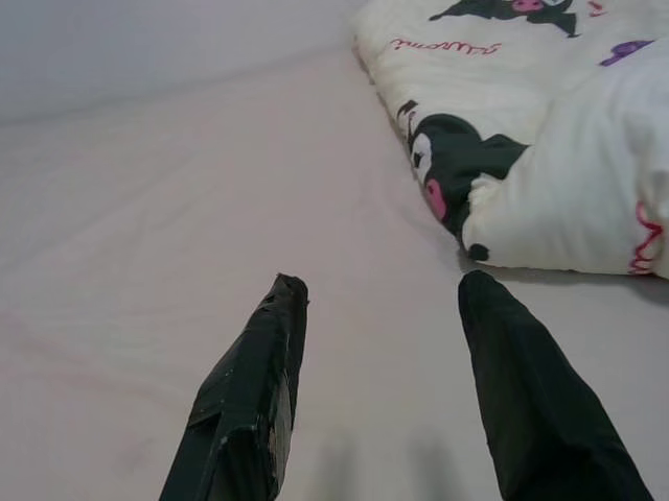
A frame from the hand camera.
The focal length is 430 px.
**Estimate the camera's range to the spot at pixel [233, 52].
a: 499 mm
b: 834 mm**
b

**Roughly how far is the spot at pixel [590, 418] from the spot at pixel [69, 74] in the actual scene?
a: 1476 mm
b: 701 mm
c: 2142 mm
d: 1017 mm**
d

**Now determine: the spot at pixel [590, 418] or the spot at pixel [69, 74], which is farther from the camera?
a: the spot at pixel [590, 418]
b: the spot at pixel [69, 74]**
b

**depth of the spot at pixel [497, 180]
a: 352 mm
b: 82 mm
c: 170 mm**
a

